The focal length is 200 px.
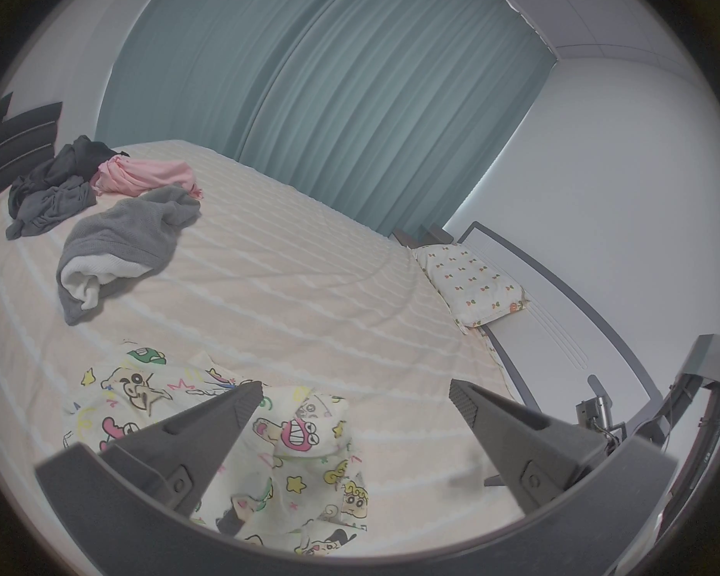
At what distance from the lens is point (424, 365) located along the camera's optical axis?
45.0 cm

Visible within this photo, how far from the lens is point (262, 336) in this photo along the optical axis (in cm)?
28.6

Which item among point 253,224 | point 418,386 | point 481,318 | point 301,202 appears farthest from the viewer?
point 301,202

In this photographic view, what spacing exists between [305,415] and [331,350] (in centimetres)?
14.6

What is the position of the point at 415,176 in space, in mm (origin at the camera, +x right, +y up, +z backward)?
(435, 857, -1390)

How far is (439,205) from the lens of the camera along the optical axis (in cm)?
155.4

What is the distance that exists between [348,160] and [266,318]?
4.313 feet

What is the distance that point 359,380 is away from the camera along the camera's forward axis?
0.326 m

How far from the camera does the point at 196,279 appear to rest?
282 mm

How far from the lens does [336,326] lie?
1.298 feet

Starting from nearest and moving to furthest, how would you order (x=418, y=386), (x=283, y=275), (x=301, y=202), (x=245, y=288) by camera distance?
(x=245, y=288), (x=418, y=386), (x=283, y=275), (x=301, y=202)

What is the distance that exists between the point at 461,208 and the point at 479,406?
181.4cm

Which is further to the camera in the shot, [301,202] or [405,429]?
[301,202]

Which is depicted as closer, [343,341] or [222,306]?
[222,306]

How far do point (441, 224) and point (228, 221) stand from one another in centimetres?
163.5

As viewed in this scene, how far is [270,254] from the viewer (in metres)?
0.458

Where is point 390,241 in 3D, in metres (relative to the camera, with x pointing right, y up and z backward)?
(0.188, 0.287, -1.225)

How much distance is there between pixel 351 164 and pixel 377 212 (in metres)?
0.415

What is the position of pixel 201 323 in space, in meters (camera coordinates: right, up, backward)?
(-0.229, -0.052, -0.239)

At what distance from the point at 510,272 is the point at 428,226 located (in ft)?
2.885

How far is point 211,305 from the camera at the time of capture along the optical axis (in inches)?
10.57

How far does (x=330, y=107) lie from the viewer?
1.003m
